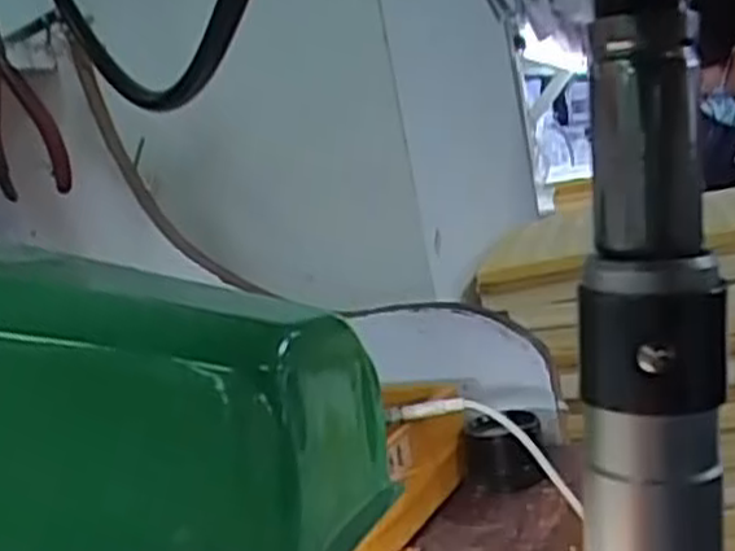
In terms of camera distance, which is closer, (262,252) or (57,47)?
(57,47)

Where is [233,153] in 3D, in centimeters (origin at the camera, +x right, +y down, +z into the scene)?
(-9.1, -8.3, 63.3)

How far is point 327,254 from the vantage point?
768mm

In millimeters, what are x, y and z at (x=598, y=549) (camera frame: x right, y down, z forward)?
(28, 33, 111)

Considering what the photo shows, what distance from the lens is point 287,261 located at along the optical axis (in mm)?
775

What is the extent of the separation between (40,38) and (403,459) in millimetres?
361

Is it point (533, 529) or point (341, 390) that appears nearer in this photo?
point (341, 390)

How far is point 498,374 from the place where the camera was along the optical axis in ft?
1.706

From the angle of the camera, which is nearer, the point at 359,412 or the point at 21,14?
the point at 359,412

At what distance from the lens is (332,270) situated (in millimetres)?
792

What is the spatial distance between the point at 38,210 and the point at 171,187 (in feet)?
0.368

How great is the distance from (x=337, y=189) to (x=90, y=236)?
0.172m

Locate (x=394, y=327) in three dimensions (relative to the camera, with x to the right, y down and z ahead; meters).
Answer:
(0.016, 0.030, 0.535)

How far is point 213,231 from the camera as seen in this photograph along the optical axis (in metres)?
0.750

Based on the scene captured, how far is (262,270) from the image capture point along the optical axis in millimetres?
793

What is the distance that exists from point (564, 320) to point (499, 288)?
0.188 feet

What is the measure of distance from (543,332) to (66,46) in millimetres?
411

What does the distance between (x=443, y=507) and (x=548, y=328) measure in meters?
0.311

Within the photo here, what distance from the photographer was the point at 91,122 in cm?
57.8

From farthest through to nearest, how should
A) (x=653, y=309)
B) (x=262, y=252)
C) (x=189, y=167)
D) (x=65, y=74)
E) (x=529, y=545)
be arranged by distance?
(x=262, y=252)
(x=189, y=167)
(x=65, y=74)
(x=529, y=545)
(x=653, y=309)

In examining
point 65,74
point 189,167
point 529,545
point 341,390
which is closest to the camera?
point 341,390

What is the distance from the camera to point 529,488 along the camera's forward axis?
0.462 metres

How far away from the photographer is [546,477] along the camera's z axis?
457mm
